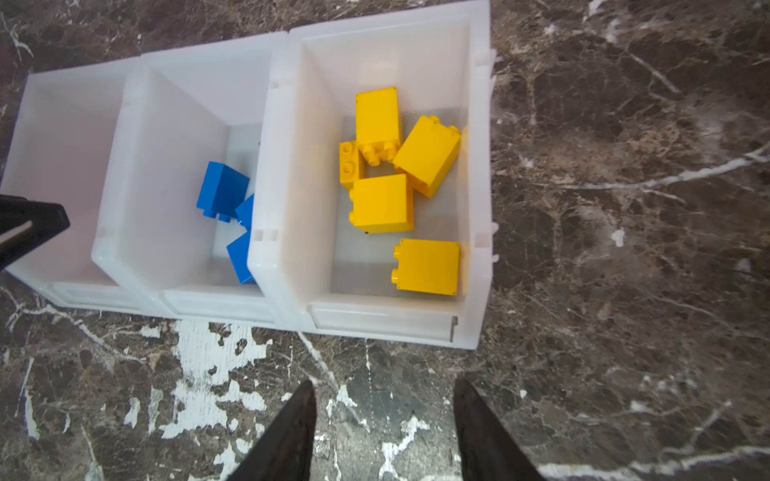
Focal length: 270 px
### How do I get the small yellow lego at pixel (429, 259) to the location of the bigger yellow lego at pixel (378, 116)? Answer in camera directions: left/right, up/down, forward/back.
left by 3.3 centimeters, up by 9.7 centimeters, forward by 2.3 centimeters

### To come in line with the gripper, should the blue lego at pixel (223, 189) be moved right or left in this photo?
right

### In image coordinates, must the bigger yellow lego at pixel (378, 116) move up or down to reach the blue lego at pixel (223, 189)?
down

